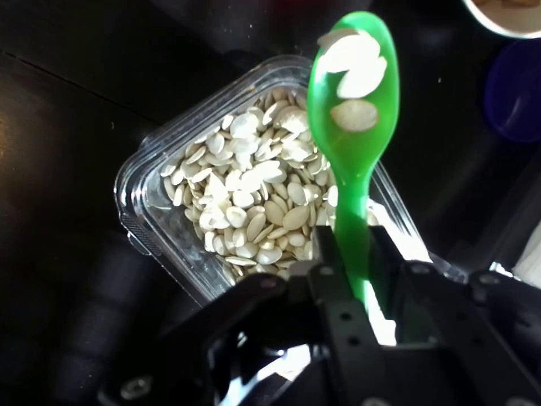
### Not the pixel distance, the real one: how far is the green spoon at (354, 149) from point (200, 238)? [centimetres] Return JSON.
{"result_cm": 15.8}

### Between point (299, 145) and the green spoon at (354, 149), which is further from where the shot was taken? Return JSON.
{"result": "point (299, 145)"}

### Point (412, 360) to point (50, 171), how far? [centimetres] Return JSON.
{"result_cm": 27.1}

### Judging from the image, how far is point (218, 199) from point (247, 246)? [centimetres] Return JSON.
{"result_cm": 4.0}

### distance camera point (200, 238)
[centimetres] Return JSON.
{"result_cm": 28.2}

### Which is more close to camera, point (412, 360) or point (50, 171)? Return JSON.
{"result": "point (412, 360)"}

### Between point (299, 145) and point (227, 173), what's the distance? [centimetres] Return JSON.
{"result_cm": 5.0}

